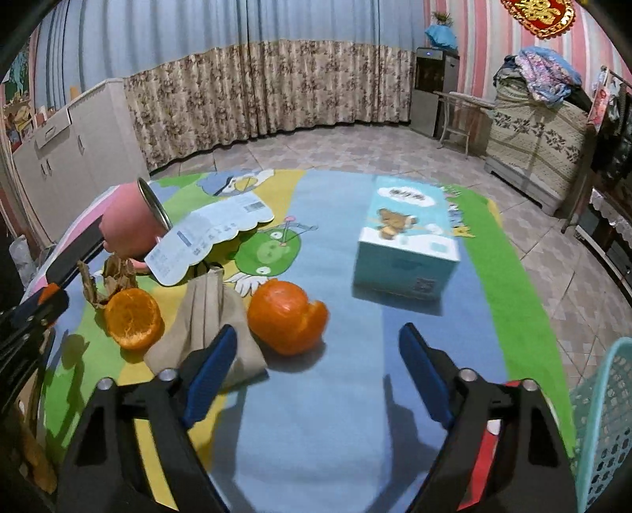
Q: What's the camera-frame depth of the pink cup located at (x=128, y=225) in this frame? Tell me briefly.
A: 18.4 cm from the camera.
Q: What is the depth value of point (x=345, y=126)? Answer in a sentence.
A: It's about 229.5 cm away.
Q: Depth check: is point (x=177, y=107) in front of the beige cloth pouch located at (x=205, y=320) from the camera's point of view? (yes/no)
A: No.
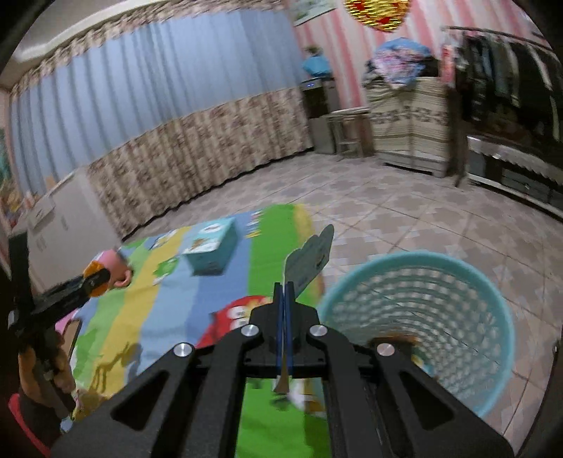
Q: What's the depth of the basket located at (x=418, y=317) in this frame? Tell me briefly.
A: 29.4 cm from the camera.
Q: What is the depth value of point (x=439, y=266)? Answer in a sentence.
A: It's about 23.9 cm away.
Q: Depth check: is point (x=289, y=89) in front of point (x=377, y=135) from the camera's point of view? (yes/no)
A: No.
